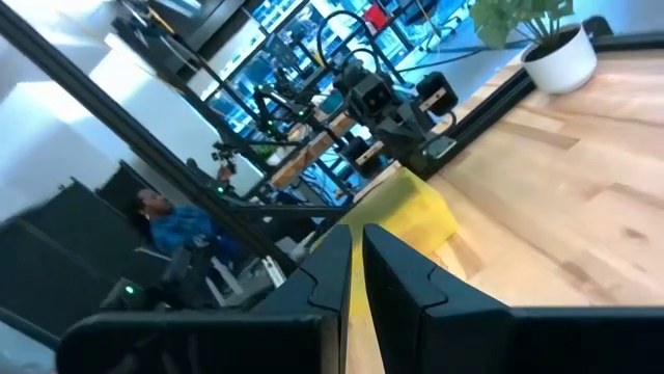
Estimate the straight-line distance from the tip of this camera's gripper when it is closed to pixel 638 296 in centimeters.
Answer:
34.1

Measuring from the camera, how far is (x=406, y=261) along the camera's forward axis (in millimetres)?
79

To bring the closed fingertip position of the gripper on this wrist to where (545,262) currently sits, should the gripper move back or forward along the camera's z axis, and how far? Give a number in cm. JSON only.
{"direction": "forward", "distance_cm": 27.9}

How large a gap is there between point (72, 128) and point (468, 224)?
4113 millimetres

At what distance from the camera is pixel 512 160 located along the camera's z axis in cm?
55.7

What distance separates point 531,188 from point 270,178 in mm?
1482

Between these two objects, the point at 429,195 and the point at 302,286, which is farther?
the point at 429,195

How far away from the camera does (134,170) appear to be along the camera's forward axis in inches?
143.26

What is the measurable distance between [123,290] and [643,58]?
3.260ft

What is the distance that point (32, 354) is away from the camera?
2.00 meters

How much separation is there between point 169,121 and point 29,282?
7.798 ft

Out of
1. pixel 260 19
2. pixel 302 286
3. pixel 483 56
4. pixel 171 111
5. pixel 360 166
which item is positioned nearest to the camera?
pixel 302 286

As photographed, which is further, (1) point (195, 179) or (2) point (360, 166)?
(1) point (195, 179)

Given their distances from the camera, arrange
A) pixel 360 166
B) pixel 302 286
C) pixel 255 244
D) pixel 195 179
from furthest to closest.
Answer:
pixel 255 244
pixel 195 179
pixel 360 166
pixel 302 286

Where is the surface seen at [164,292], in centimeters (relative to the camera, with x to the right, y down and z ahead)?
(-35.5, 23.0, 72.0)

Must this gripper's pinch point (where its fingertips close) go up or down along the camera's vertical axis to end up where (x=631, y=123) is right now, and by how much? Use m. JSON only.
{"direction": "up", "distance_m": 0.101}

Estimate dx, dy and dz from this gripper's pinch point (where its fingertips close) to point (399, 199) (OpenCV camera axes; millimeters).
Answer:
(131, 11, 575)

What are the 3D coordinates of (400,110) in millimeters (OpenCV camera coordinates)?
(104, -109, 493)

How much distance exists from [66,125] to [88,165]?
44.5 cm

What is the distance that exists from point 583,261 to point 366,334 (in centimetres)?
29.8

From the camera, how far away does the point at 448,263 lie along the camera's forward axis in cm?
49.2

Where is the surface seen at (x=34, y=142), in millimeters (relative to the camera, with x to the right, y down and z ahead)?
(-2950, -422, 3336)

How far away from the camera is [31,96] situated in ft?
10.73

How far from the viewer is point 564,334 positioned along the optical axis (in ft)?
0.12

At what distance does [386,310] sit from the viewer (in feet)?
0.28

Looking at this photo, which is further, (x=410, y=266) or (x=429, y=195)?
(x=429, y=195)

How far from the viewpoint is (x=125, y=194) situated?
3398 millimetres
